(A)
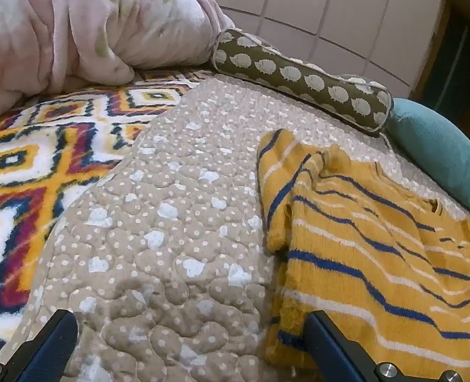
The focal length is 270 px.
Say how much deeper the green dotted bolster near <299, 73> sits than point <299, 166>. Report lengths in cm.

28.3

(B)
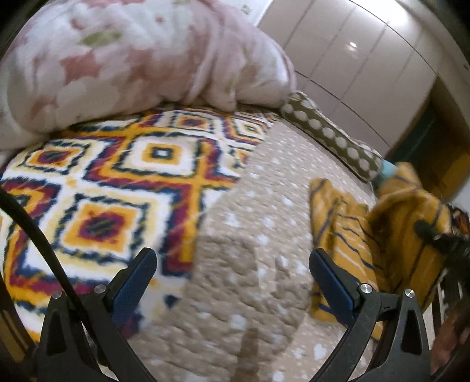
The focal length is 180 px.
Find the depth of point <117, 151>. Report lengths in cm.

18.4

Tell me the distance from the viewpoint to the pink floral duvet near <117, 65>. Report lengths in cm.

14.3

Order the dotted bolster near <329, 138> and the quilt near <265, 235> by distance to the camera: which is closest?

quilt

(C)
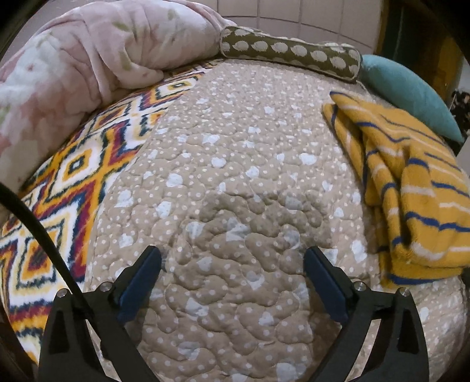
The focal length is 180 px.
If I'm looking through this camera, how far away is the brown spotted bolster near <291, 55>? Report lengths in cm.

34.9

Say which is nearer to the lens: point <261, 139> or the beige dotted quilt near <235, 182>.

beige dotted quilt near <235, 182>

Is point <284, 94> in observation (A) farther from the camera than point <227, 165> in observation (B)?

yes

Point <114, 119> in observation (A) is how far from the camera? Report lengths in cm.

26.8

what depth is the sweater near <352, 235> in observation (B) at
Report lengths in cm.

19.9

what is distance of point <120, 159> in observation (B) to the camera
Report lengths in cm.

17.8

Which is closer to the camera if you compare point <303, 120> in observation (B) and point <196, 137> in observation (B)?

point <196, 137> in observation (B)

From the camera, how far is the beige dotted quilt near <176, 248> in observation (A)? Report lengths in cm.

15.2

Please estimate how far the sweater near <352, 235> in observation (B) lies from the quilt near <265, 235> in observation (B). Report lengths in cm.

12.7

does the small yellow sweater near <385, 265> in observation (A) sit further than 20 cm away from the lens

no

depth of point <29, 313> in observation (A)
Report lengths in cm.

8.7

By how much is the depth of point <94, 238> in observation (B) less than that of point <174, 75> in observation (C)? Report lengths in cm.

23.9

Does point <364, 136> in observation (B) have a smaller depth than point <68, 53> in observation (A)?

no

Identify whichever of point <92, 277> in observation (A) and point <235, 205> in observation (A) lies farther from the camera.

point <235, 205> in observation (A)

